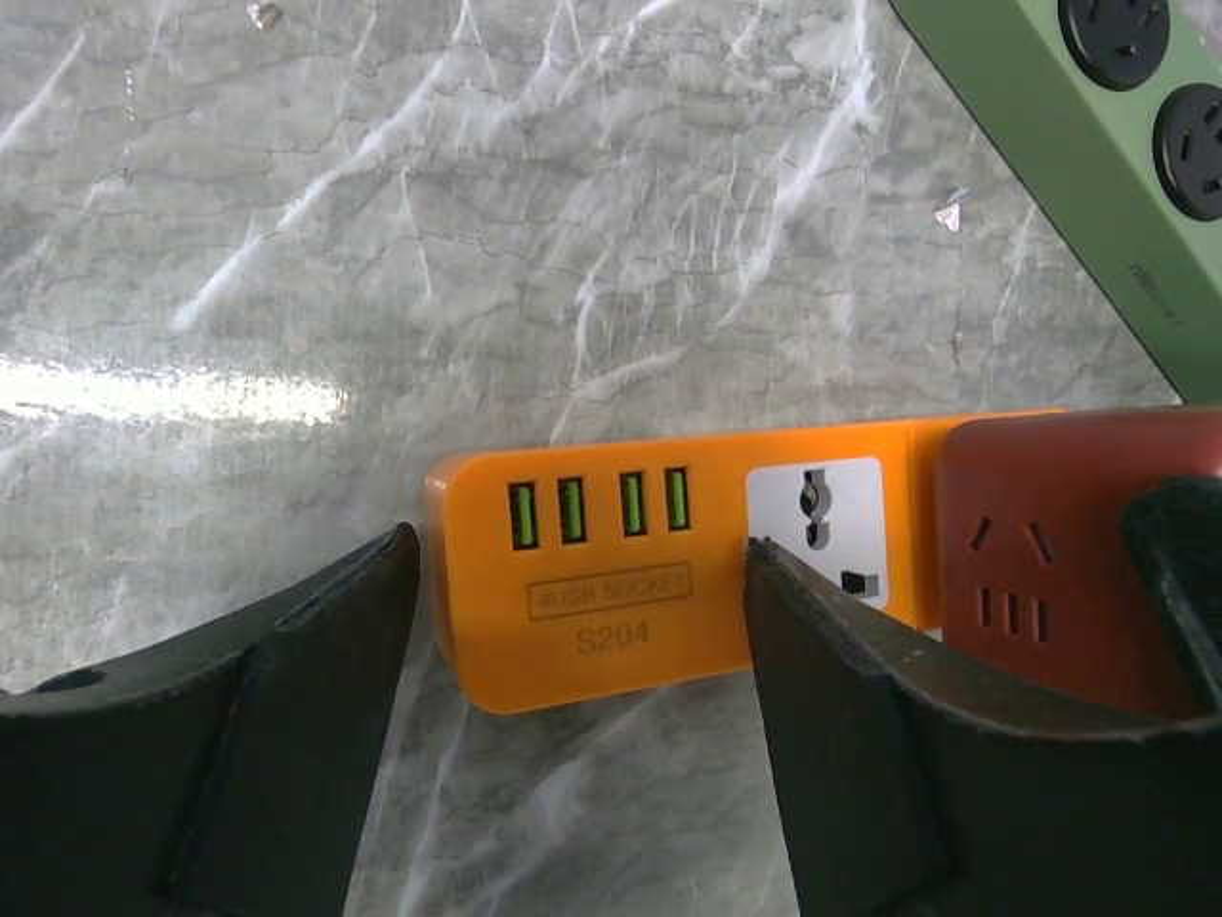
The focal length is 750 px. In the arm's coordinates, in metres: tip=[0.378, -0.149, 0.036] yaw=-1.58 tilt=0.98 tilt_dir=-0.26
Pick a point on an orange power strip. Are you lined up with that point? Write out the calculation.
Orange power strip: at (587, 564)
Going straight down, the gripper lands at: (578, 552)
Offset right in the image ~ -0.001 m
Offset up in the image ~ -0.002 m
Image right, in the arm's axes = (cos(yaw), sin(yaw)) = (cos(-1.58), sin(-1.58)) = (-0.009, -1.000)
Image up, in the arm's axes = (-sin(yaw), cos(yaw)) = (1.000, -0.009)
Move = offset right * image right + offset up * image up = -0.001 * (-0.009, -1.000) + (-0.002) * (1.000, -0.009) = (-0.002, 0.001) m
Target = tip + move = (0.378, -0.149) + (-0.002, 0.001) = (0.376, -0.148) m
Length of the move = sqrt((-0.002)**2 + 0.001**2) = 0.002 m
Lined up (within 0.02 m)? 0.002 < 0.02, so yes
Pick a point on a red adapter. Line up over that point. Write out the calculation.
Red adapter: at (1045, 600)
Going straight down, the gripper lands at: (578, 552)
Offset right in the image ~ 0.072 m
Offset up in the image ~ -0.007 m
Image right, in the arm's axes = (cos(yaw), sin(yaw)) = (cos(-1.58), sin(-1.58)) = (-0.009, -1.000)
Image up, in the arm's axes = (-sin(yaw), cos(yaw)) = (1.000, -0.009)
Move = offset right * image right + offset up * image up = 0.072 * (-0.009, -1.000) + (-0.007) * (1.000, -0.009) = (-0.008, -0.072) m
Target = tip + move = (0.378, -0.149) + (-0.008, -0.072) = (0.370, -0.221) m
Length of the move = sqrt((-0.008)**2 + (-0.072)**2) = 0.072 m
Lined up before the move (within 0.02 m)? 0.072 >= 0.02, so no
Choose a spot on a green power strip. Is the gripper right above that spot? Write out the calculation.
Green power strip: at (1079, 138)
Going straight down, the gripper lands at: (578, 552)
Offset right in the image ~ 0.136 m
Offset up in the image ~ 0.107 m
Image right, in the arm's axes = (cos(yaw), sin(yaw)) = (cos(-1.58), sin(-1.58)) = (-0.009, -1.000)
Image up, in the arm's axes = (-sin(yaw), cos(yaw)) = (1.000, -0.009)
Move = offset right * image right + offset up * image up = 0.136 * (-0.009, -1.000) + 0.107 * (1.000, -0.009) = (0.106, -0.137) m
Target = tip + move = (0.378, -0.149) + (0.106, -0.137) = (0.484, -0.286) m
Length of the move = sqrt(0.106**2 + (-0.137)**2) = 0.173 m
Lined up (within 0.02 m)? 0.173 >= 0.02, so no
